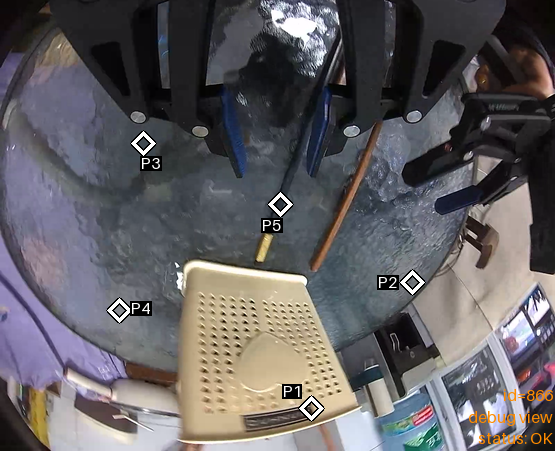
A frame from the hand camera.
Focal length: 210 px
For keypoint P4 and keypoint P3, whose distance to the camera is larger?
Keypoint P4
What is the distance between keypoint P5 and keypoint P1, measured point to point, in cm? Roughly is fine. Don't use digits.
Sixteen centimetres
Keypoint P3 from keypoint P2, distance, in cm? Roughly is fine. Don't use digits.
Forty-five centimetres
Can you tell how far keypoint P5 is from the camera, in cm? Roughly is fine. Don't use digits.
Seventeen centimetres
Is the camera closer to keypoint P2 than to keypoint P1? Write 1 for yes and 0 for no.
0
